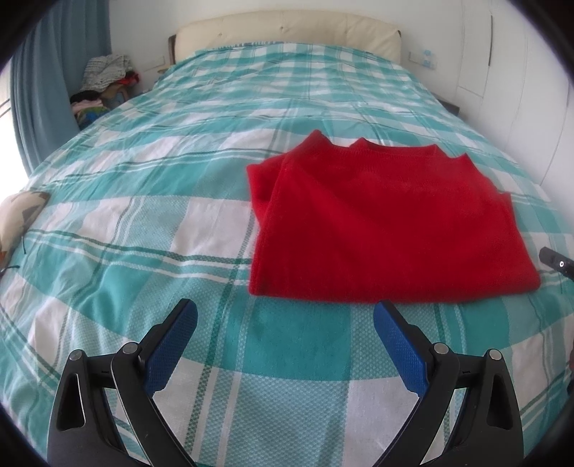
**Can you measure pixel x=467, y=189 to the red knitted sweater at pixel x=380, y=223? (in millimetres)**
Just about 187mm.

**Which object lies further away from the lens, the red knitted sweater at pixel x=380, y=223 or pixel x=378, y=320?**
The red knitted sweater at pixel x=380, y=223 sits farther back.

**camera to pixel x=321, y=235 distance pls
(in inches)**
About 7.4in.

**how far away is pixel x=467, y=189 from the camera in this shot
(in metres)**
Somewhere near 0.232m.

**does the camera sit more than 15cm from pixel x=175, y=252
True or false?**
true

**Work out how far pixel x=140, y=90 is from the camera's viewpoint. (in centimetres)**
It's about 141.0cm away.

